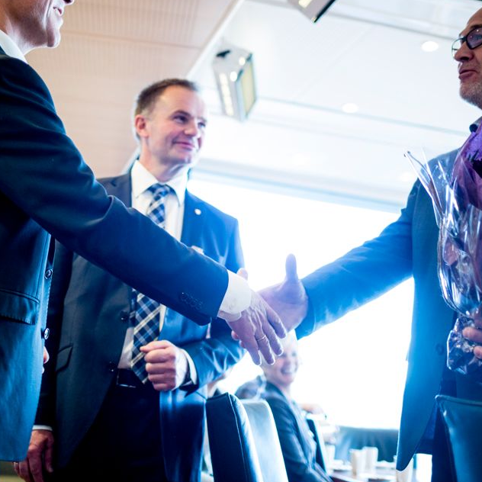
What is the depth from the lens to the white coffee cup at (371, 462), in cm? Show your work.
Edges: (370, 446), (370, 474)
Real size across the view ≈ 18.4 cm
Size in the image = 474 - 446 = 28 px
Focal length ≈ 730 px
Depth = focal length * real size / size in the image = 730 * 18.4 / 28 = 479.7 cm
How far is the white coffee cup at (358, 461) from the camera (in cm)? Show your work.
Edges: (357, 449), (358, 477)
Real size across the view ≈ 17.9 cm
Size in the image = sqrt((358 - 357)^2 + (477 - 449)^2) = 28 px
Depth = focal length * real size / size in the image = 730 * 17.9 / 28 = 466.7 cm
